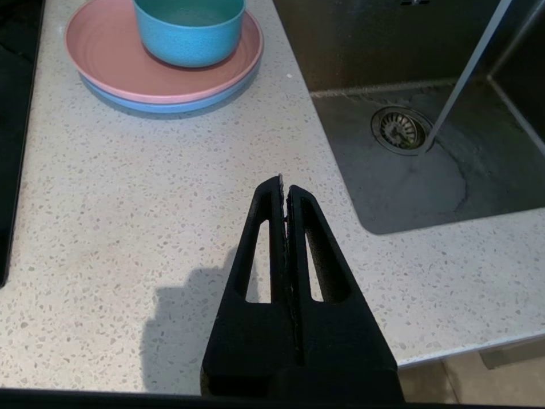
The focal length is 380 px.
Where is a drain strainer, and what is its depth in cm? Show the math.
Position in the image: (400, 124)
Edges: (371, 126), (428, 134)
Size in the image = sqrt((428 - 371)**2 + (134 - 126)**2) = 58 px
Actual size ~ 9.9 cm
Depth = focal length * actual size / size in the image = 380 * 9.9 / 58 = 64.9 cm
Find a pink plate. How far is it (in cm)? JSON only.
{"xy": [113, 60], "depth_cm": 35.9}
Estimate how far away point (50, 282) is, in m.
0.250
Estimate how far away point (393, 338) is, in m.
0.247
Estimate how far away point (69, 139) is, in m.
0.315
